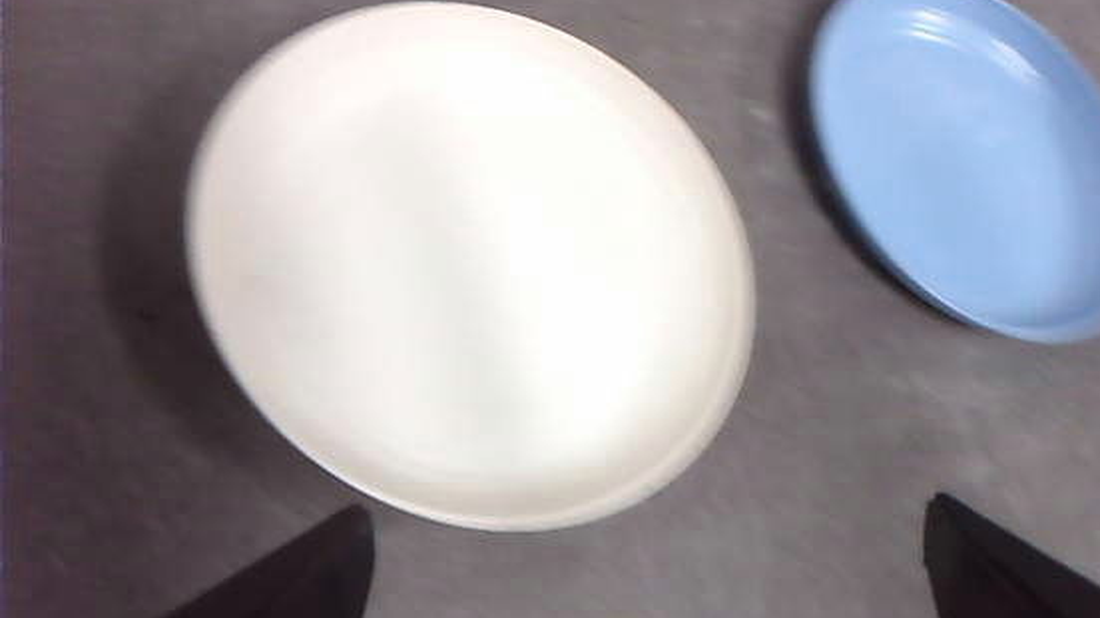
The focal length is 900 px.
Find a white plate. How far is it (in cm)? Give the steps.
Position in the image: (469, 256)
Endpoints: (206, 134), (734, 398)
Size in the image = sqrt((734 - 206)^2 + (398 - 134)^2) = 590 px
Actual size: about 20.7 cm
Distance from the camera = focal length * actual size / size in the image = 900 * 20.7 / 590 = 31.6 cm
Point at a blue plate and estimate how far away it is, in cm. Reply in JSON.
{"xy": [977, 154], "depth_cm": 48.4}
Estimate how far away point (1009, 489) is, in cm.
42.0
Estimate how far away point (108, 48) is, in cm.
32.4
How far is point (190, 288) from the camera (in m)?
0.308
